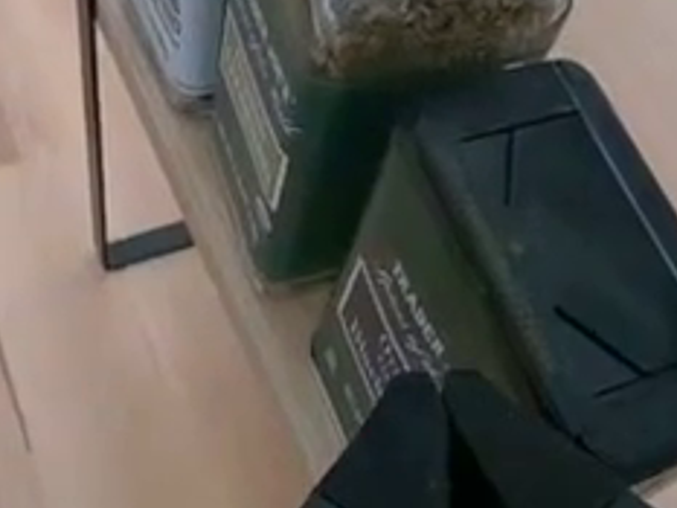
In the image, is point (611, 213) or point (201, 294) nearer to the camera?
point (611, 213)

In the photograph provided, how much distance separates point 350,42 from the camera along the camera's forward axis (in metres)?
0.133

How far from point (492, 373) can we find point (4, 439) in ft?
0.803

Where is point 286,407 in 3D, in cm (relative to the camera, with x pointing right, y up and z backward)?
(-1.0, -3.1, -19.1)

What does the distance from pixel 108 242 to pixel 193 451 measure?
8.7 centimetres

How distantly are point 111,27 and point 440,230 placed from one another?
136 mm

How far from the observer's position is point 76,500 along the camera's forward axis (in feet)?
1.032

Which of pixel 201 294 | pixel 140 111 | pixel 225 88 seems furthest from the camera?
pixel 201 294

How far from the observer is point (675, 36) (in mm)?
260

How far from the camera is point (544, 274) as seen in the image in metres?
0.117

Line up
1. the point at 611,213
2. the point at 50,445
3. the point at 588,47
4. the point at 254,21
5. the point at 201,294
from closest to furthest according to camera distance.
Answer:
the point at 611,213 < the point at 254,21 < the point at 588,47 < the point at 50,445 < the point at 201,294

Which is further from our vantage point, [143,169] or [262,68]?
[143,169]

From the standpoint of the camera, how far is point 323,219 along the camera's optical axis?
0.555 ft

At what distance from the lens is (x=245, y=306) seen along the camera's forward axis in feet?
0.655

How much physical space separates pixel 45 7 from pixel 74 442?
0.197 meters

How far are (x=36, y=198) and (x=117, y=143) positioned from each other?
0.041m

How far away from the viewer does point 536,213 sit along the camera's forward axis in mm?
121

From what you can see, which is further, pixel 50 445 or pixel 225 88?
pixel 50 445

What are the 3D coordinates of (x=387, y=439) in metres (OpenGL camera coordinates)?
(0.004, -0.017, -0.085)

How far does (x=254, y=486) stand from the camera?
0.328m

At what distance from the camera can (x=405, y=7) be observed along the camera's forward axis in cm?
13.1

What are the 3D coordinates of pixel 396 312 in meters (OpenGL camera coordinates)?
(0.009, -0.009, -0.142)

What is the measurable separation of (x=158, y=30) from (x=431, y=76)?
0.286 ft
